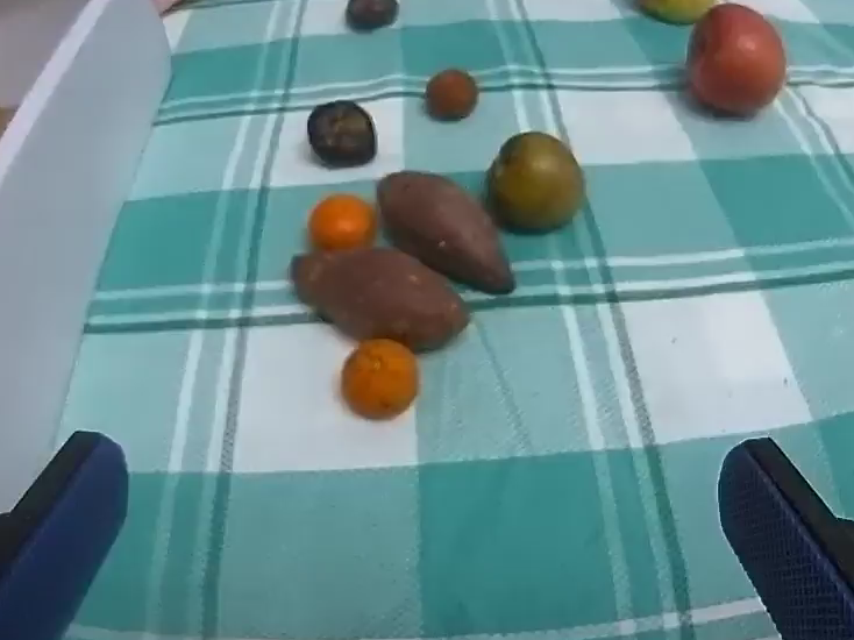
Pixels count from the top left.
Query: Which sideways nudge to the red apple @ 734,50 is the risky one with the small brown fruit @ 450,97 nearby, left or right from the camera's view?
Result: left
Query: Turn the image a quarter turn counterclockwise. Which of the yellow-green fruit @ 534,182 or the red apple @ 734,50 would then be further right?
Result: the yellow-green fruit
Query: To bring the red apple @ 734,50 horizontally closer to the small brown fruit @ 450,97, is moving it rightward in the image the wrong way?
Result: yes
